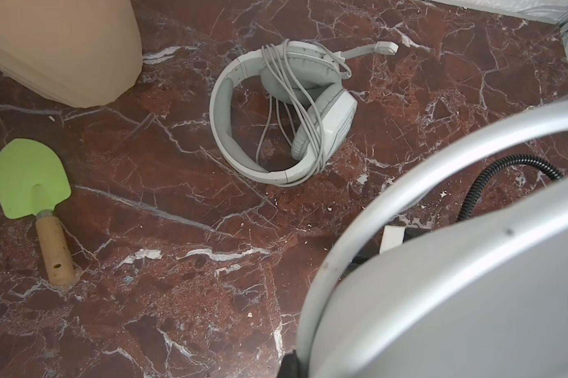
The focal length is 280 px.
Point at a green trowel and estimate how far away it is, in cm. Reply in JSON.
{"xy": [28, 172], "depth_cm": 34.8}
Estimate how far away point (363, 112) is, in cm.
49.2
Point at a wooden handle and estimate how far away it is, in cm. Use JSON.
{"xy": [55, 251], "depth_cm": 32.0}
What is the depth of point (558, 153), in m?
0.591
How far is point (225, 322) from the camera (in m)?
0.378
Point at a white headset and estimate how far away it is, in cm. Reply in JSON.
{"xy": [296, 68], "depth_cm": 36.7}
